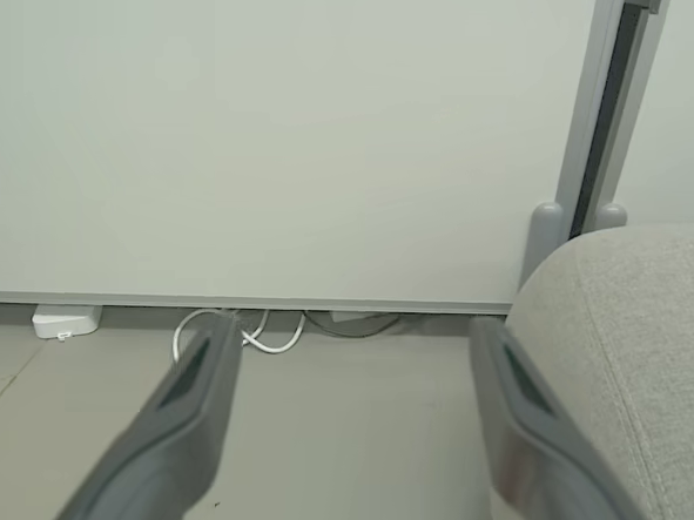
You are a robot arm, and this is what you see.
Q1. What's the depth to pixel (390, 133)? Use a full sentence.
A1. The estimated depth of pixel (390, 133) from the camera is 69.8 cm.

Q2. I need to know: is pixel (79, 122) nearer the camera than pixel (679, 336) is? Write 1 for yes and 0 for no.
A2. 0

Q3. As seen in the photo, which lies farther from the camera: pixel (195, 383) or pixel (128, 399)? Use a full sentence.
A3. Of pixel (195, 383) and pixel (128, 399), the camera is farther from pixel (128, 399).

